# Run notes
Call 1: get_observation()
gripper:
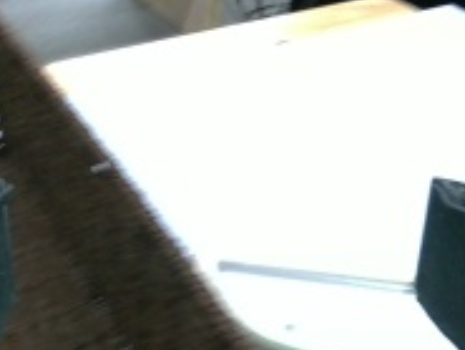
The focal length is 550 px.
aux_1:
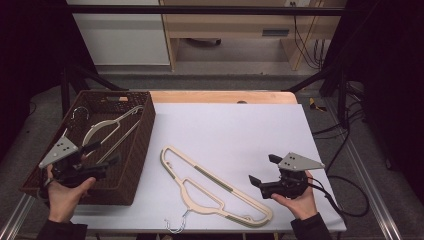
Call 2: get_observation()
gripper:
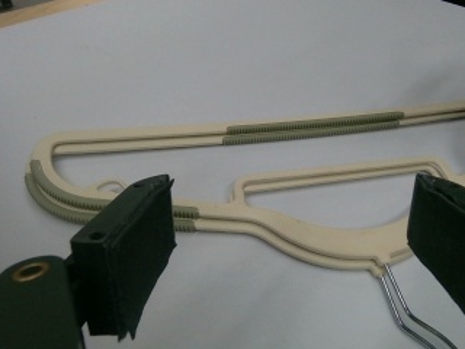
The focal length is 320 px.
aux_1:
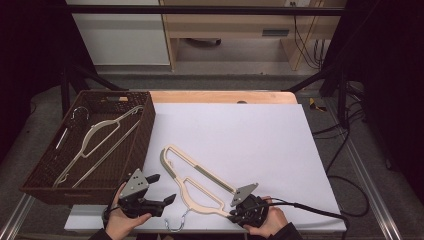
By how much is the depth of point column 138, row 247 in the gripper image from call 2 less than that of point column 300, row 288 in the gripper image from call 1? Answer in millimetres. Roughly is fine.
264mm
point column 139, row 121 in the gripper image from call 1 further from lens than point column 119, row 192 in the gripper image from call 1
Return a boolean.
true
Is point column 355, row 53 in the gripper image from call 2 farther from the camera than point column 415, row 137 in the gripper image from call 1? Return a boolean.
false
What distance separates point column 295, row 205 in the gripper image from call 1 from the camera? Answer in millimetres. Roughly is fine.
about 402mm
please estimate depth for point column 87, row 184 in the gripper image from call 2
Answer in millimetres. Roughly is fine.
about 220mm
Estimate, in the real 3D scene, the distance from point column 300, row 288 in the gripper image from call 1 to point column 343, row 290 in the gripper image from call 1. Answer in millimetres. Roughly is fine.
about 27mm
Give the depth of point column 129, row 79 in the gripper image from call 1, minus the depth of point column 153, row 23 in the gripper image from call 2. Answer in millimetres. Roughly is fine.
168mm
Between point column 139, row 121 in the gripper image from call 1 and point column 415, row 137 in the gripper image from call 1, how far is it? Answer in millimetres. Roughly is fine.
about 238mm
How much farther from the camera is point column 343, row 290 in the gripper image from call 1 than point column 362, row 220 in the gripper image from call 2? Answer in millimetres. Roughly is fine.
150mm
